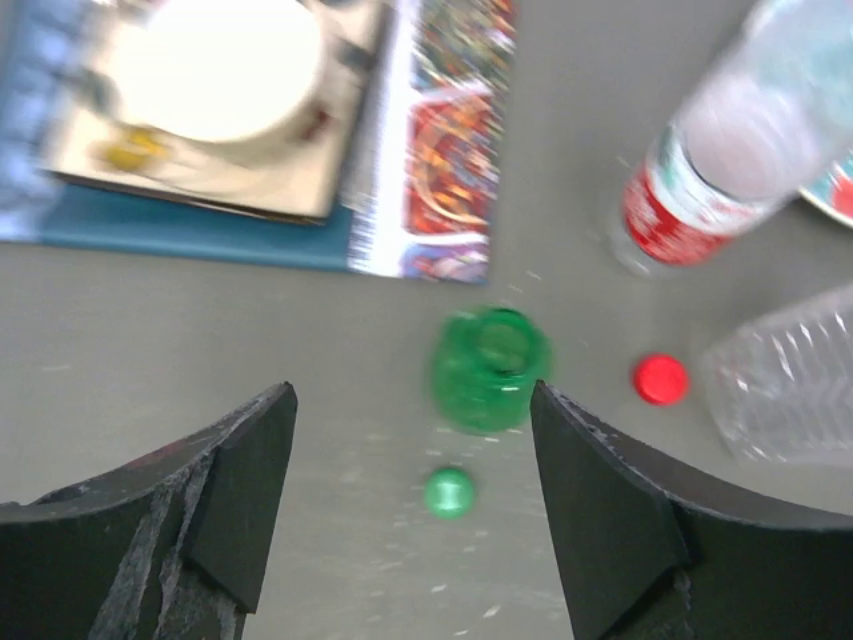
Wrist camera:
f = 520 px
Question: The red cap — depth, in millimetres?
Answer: 330 millimetres.

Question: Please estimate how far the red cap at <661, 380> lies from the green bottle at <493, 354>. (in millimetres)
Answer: 184 millimetres.

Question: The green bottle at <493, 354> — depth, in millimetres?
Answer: 196 millimetres.

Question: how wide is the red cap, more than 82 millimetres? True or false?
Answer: False.

